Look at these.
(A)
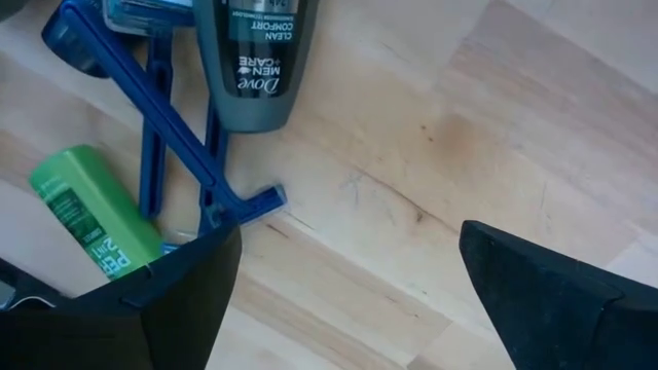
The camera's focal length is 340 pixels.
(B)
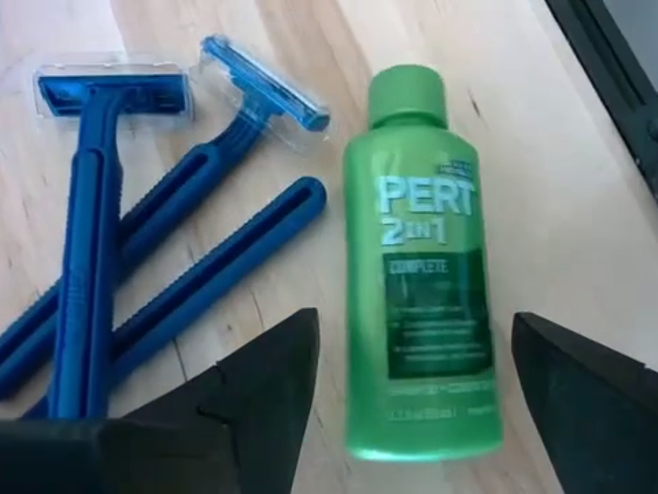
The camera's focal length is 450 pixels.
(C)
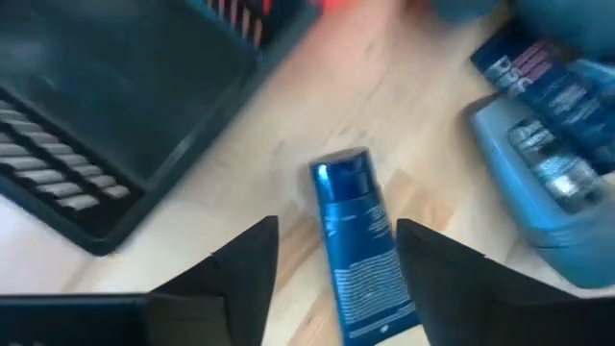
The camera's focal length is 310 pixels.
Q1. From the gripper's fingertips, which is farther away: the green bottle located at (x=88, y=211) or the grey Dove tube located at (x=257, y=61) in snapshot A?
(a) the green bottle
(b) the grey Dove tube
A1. a

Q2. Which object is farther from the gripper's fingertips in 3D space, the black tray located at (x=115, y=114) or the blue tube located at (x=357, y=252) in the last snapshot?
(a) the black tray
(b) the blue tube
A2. a

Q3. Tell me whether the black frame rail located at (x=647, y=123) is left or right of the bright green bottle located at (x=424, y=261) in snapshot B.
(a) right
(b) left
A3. a

